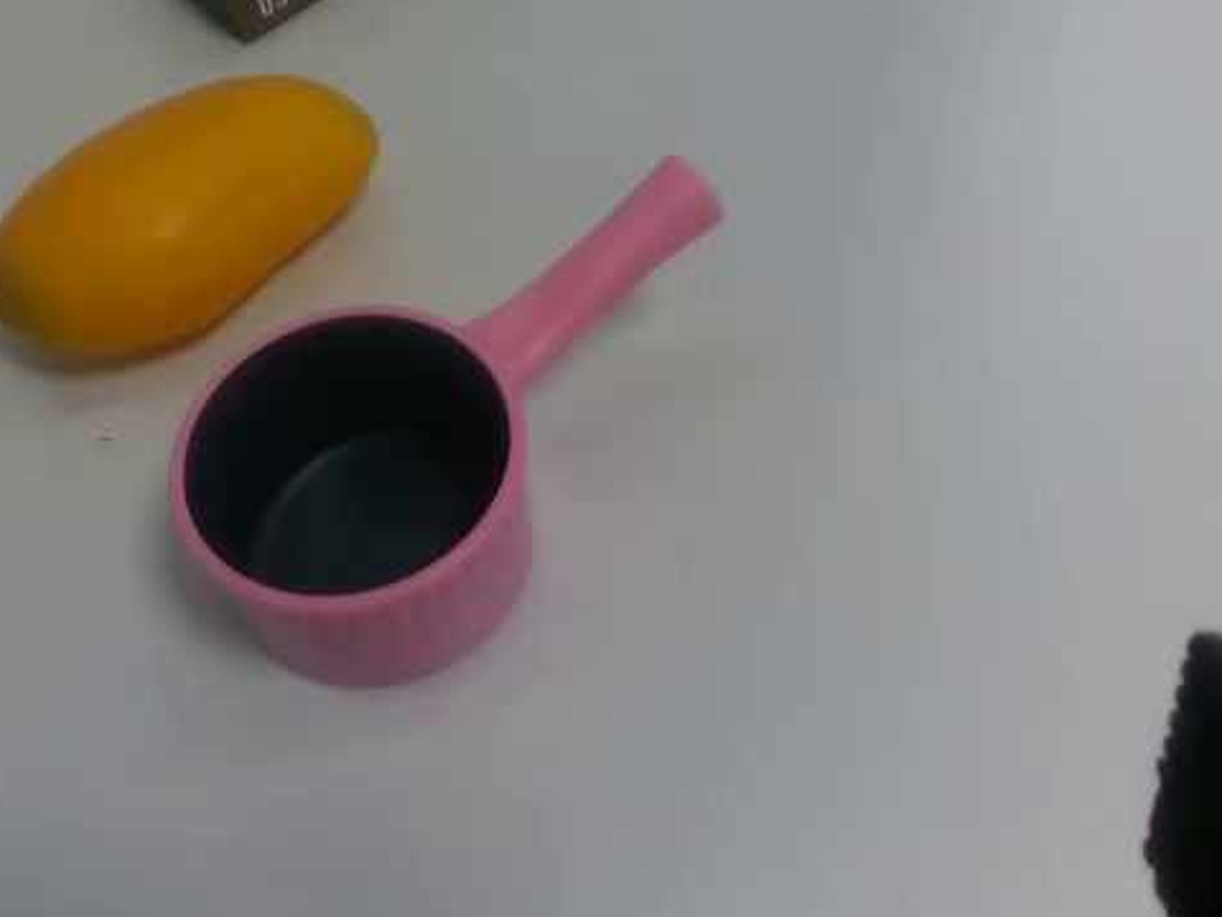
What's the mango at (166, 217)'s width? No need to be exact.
about 6 centimetres

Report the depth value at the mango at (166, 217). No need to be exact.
about 42 centimetres

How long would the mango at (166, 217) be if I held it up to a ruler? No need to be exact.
about 11 centimetres

